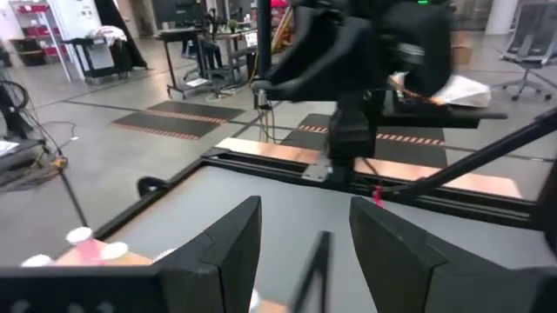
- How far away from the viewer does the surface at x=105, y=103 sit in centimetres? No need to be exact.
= 410
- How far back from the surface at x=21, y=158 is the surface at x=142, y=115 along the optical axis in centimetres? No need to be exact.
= 105
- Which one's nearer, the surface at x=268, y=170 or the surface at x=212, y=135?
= surface at x=268, y=170
